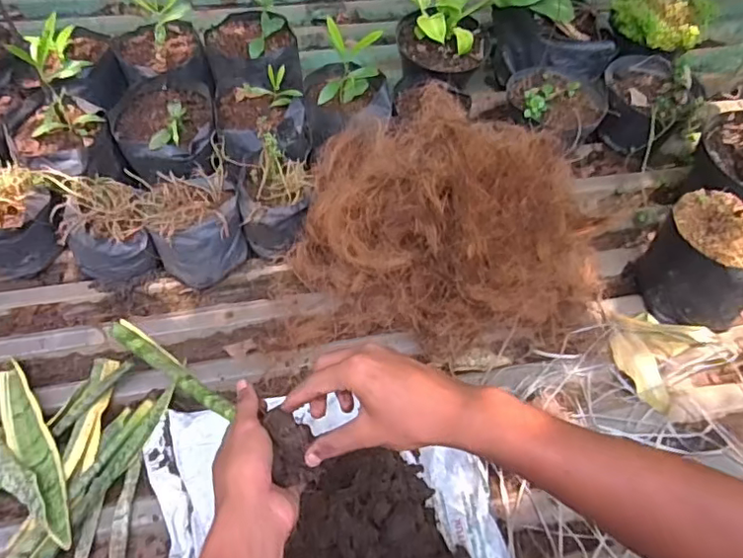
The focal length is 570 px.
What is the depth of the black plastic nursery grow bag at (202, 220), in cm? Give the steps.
Edges: (172, 174), (200, 290)
True size ~ 18.1 cm
Size in the image = sqrt((200 - 172)**2 + (290 - 174)**2) = 119 px
Distance from the camera = focal length * true size / size in the image = 570 * 18.1 / 119 = 86.7 cm
